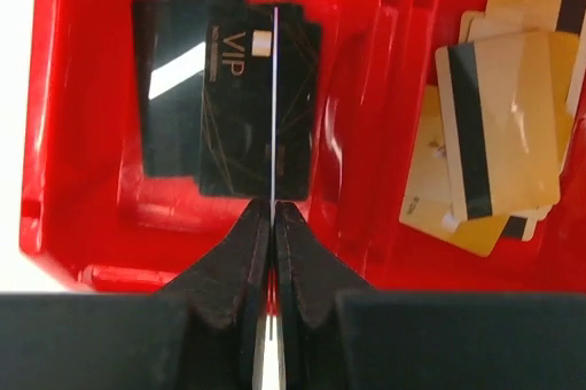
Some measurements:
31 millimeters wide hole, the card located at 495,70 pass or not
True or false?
false

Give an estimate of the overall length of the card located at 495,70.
That's around 85 millimeters.

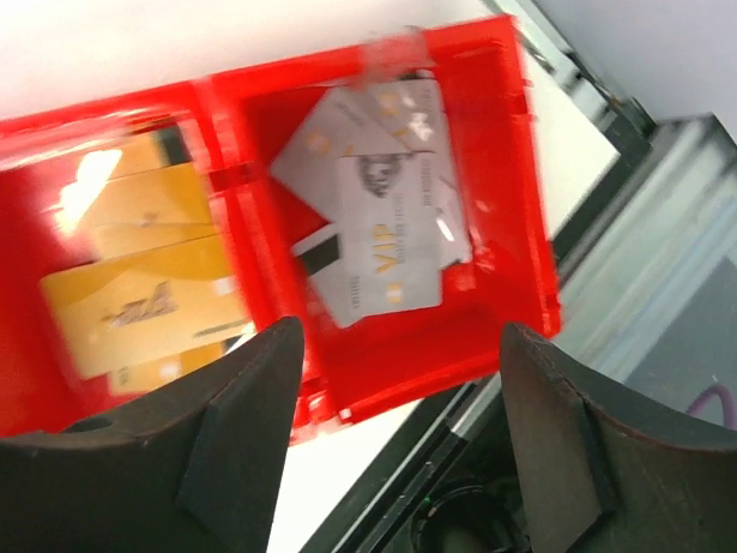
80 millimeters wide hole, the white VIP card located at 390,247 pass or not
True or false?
true

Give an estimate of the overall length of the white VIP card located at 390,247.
That's around 85 millimeters.

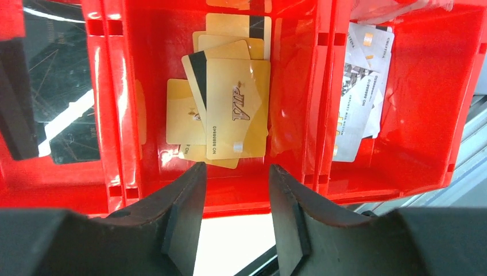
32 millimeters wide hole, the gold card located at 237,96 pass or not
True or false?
false

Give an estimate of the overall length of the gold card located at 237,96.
That's around 86 millimeters.

